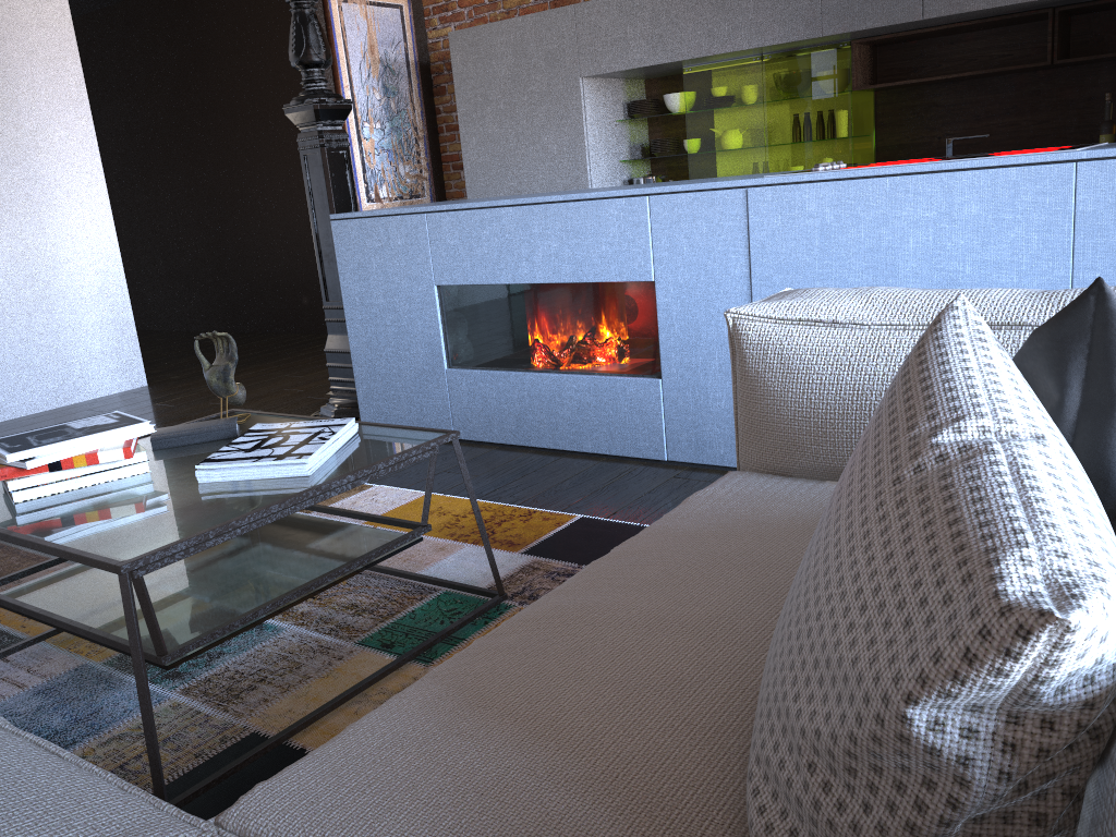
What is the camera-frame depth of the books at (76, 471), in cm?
193.8
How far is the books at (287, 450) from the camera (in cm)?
194.8
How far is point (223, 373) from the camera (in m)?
2.244
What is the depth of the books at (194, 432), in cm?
217.9
